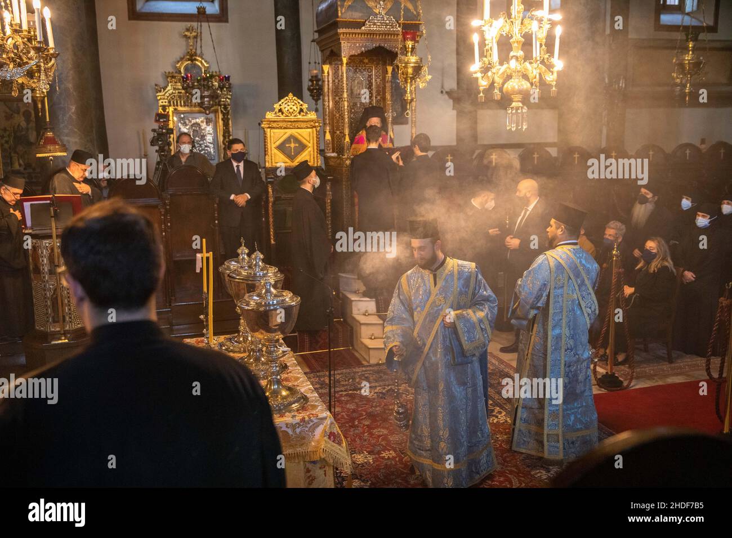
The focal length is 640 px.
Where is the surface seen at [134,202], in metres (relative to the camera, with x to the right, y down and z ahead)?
(-2.89, -0.83, 7.98)

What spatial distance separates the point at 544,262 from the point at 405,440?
1818 mm

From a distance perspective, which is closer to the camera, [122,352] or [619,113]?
[122,352]

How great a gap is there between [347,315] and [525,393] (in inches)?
135

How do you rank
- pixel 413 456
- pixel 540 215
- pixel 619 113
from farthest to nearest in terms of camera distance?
pixel 619 113
pixel 540 215
pixel 413 456

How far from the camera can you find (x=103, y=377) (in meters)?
1.54

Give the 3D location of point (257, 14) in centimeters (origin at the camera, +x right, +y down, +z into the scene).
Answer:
(-221, -516, 1297)

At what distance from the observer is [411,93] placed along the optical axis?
9.09 meters

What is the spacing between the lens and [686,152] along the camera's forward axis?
10.3 metres

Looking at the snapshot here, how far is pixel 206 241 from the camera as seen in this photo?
8.57 m

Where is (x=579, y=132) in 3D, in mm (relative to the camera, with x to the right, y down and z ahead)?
(3632, -2321, 10867)

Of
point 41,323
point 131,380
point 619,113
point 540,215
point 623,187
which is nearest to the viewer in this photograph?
point 131,380

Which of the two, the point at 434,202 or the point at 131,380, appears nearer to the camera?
the point at 131,380

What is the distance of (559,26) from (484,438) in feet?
13.4

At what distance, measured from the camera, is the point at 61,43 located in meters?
8.54

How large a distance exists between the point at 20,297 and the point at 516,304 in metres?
5.87

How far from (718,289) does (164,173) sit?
7.68 metres

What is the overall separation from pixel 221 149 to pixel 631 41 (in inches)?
341

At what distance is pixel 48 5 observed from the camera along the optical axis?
27.9ft

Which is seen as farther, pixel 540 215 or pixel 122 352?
pixel 540 215

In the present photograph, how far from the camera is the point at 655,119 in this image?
1377 cm

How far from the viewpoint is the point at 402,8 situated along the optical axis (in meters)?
8.84

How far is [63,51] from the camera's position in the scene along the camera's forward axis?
8.55 metres
